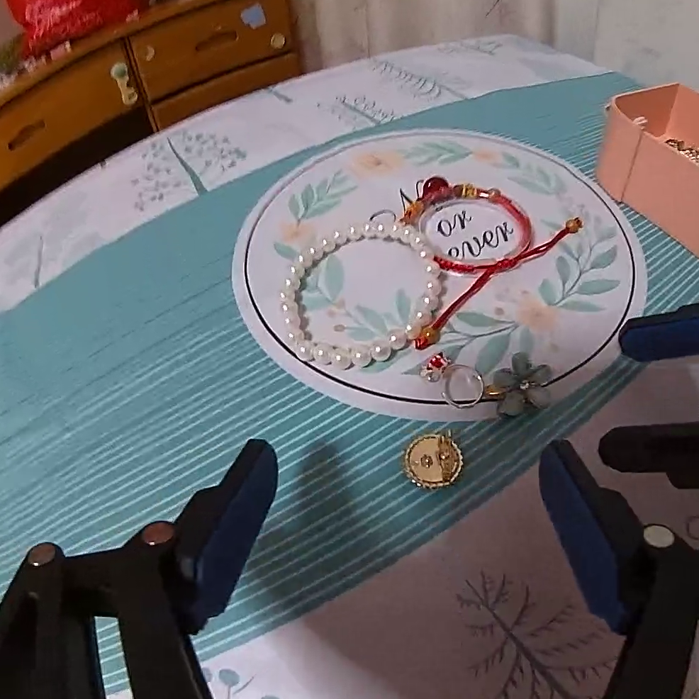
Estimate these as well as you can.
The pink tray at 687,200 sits 0.181 meters from the camera.
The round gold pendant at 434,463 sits 0.133 meters from the camera.
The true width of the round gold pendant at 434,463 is 0.019 meters.
